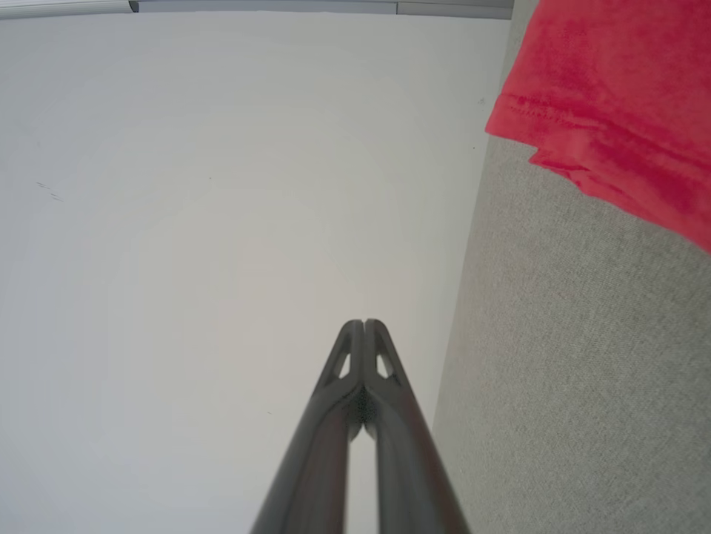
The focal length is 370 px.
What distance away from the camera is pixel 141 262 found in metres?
0.61

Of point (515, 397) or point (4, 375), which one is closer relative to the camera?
point (515, 397)

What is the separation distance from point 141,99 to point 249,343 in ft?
1.35

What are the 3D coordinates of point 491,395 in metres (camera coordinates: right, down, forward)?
(0.117, 0.111, 0.313)

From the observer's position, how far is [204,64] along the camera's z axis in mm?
496

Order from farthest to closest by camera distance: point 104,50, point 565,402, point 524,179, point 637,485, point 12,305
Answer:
1. point 12,305
2. point 104,50
3. point 524,179
4. point 565,402
5. point 637,485

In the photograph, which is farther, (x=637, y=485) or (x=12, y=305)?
(x=12, y=305)

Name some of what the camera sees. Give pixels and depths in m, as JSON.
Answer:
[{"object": "jersey", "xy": [658, 112], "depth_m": 0.108}]

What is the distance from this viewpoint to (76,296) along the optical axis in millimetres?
608

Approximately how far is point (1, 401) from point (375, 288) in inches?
29.25

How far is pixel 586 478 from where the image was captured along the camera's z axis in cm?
18.7

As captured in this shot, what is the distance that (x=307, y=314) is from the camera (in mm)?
630

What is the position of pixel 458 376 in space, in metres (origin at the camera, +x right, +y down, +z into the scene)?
(0.121, 0.129, 0.428)

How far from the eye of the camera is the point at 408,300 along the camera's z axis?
0.62 m

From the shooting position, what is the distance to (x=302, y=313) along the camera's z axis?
0.63m

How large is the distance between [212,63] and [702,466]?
0.60m

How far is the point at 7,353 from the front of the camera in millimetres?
639

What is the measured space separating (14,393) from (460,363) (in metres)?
0.81
